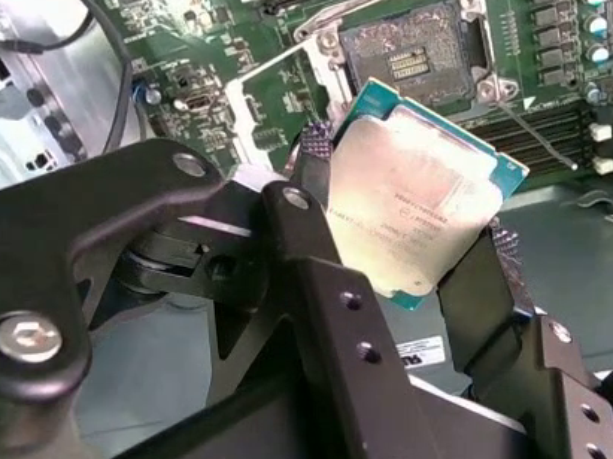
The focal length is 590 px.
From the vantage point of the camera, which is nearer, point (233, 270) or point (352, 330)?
point (352, 330)

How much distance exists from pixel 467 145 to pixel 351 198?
0.100 feet

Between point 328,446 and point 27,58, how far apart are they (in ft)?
1.076

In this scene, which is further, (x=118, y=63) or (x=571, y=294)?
(x=118, y=63)

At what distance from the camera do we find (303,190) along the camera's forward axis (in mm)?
117

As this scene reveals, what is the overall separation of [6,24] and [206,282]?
28.4 cm

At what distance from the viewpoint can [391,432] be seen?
66 mm

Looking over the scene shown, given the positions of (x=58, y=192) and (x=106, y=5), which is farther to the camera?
(x=106, y=5)

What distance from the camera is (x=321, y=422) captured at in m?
0.071

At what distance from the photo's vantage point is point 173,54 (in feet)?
1.022

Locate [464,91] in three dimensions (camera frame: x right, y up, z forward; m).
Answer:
(0.082, 0.071, 0.303)

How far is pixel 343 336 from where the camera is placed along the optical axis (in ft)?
0.257

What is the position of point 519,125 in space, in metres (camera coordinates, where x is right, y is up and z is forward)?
(0.114, 0.056, 0.311)

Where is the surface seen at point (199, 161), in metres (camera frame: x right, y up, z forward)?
(-0.019, 0.012, 0.108)

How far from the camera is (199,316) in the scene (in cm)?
34.4

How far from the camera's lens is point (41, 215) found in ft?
0.261

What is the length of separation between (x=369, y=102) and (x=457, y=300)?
0.174ft

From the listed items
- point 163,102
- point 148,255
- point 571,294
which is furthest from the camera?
point 163,102

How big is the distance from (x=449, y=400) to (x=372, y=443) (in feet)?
0.091

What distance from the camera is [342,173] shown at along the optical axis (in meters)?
0.141

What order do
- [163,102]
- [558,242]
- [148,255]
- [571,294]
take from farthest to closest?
[163,102] > [558,242] > [571,294] > [148,255]

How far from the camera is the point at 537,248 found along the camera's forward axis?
29.6cm

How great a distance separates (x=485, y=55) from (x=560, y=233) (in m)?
0.099
